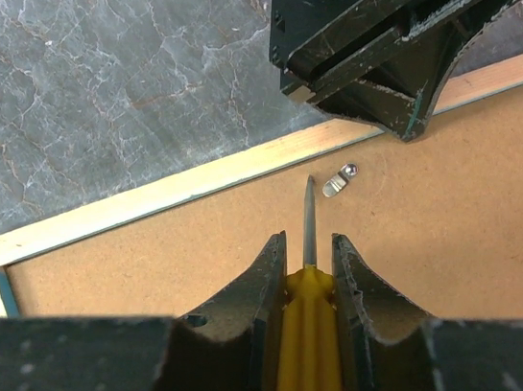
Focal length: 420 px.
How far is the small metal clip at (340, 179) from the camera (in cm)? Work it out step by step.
Actual span ≈ 2.3 cm
Opposite edges: (325, 195), (354, 165)
Apparent span = √((354 − 325)² + (195 − 165)²) = 42 px
Depth = focal length × actual span / apparent span = 420 × 2.3 / 42 = 23.0 cm
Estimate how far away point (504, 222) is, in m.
0.23
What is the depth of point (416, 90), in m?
0.18
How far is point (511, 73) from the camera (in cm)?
21.9
